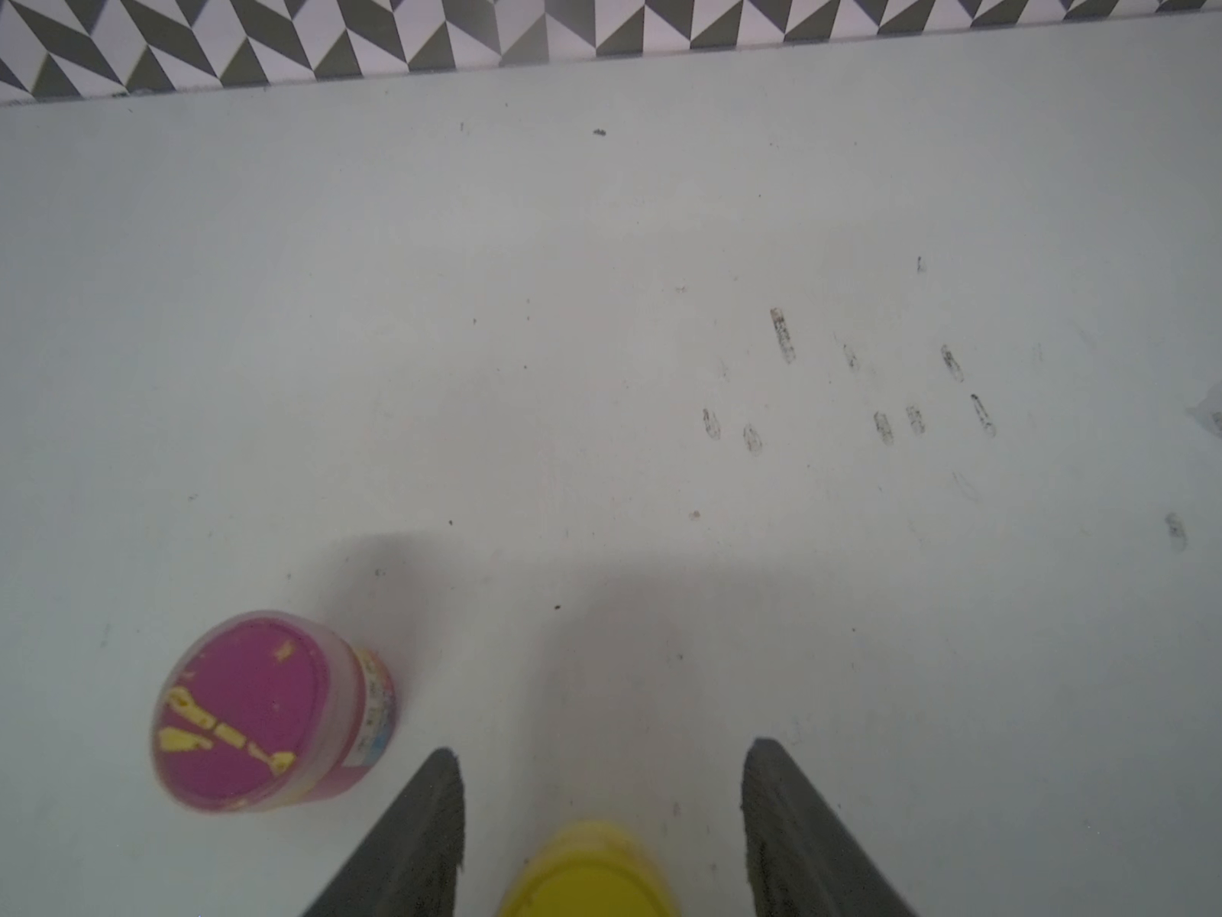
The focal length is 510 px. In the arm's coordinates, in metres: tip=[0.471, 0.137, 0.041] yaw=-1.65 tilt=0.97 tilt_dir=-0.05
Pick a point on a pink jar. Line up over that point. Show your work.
Pink jar: at (254, 714)
Where the gripper would land: (585, 774)
Gap right in the picture ~ -0.060 m
Gap up in the picture ~ 0.007 m
Picture right, in the arm's axes = (cos(yaw), sin(yaw)) = (cos(-1.65), sin(-1.65)) = (-0.079, -0.997)
Picture up, in the arm's axes = (-sin(yaw), cos(yaw)) = (0.997, -0.079)
Move = gap right * picture right + gap up * picture up = -0.060 * (-0.079, -0.997) + 0.007 * (0.997, -0.079) = (0.012, 0.059) m
Target = tip + move = (0.471, 0.137) + (0.012, 0.059) = (0.483, 0.196) m
Distance to move = sqrt(0.012**2 + 0.059**2) = 0.060 m
Already lined up (within 0.02 m)? 0.060 >= 0.02, so no
